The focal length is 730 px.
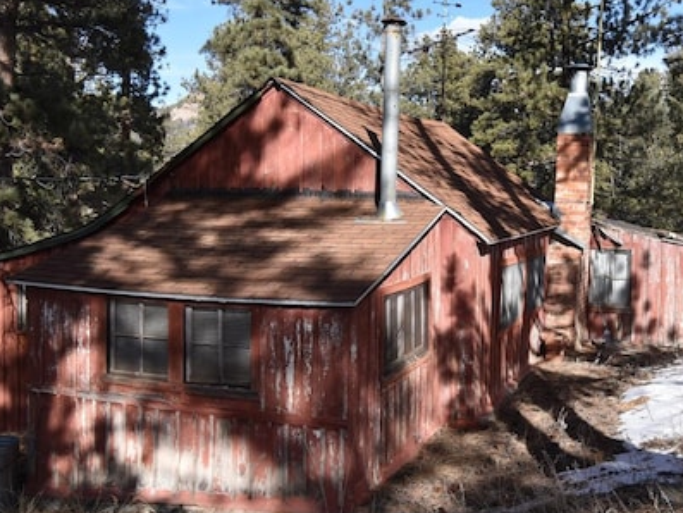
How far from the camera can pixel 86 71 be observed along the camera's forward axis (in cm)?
2444

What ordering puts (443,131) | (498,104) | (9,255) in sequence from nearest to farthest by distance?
(9,255) → (443,131) → (498,104)

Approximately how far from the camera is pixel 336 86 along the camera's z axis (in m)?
41.7

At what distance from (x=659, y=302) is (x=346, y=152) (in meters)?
9.77

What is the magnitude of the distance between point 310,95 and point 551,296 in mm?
7228

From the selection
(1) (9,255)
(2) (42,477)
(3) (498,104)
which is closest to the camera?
(2) (42,477)

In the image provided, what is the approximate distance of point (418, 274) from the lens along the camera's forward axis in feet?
32.9

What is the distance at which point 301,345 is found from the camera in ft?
28.3

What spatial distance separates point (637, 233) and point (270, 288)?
1149cm

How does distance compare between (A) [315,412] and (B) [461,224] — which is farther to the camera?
(B) [461,224]

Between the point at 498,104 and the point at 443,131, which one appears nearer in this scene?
the point at 443,131

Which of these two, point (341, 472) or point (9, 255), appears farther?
point (9, 255)

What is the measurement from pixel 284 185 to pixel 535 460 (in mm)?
5570

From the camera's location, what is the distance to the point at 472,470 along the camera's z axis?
30.6 ft

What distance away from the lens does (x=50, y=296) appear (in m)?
10.1

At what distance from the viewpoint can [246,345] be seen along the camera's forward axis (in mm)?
8969

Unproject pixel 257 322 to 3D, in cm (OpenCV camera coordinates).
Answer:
(-99, 78, 881)

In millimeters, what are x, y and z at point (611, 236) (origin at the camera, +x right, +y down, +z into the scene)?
(6408, -462, 16701)

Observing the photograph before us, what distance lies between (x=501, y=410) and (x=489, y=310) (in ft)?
5.58

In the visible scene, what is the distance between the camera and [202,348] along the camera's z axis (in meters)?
9.20

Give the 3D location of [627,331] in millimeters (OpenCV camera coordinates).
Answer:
(6835, 1799, 16904)

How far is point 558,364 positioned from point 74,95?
1333cm

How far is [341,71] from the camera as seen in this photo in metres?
44.9
